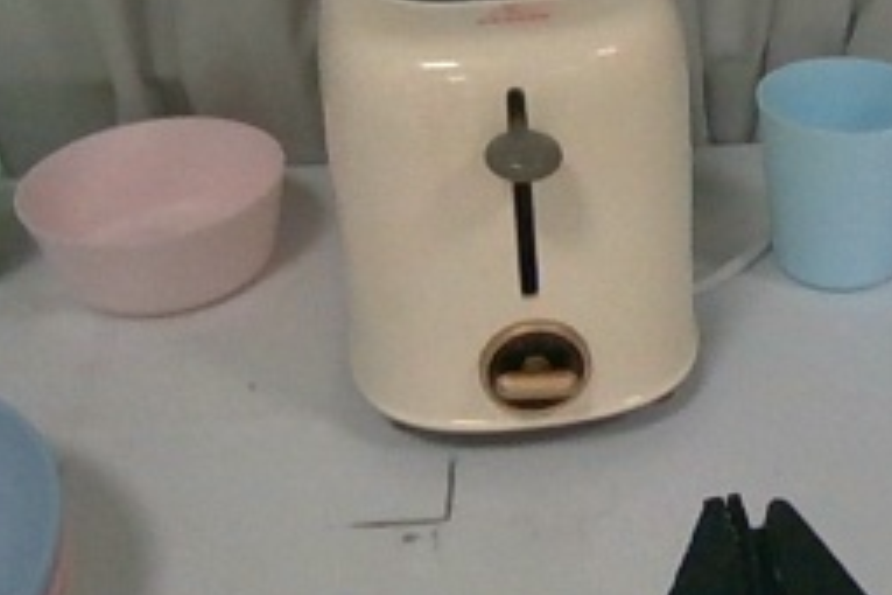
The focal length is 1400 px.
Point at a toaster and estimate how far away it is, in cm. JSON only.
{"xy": [512, 141], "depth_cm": 43.7}
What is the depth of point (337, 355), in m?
0.577
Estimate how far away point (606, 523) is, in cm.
48.4
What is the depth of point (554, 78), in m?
0.449
